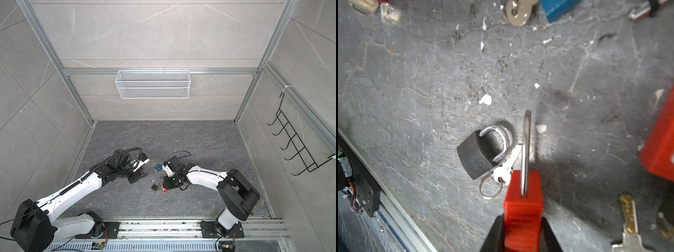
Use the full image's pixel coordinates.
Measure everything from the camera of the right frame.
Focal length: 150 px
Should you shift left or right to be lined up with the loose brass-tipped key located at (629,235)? right
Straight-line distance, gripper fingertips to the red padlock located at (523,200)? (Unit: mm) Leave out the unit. 24
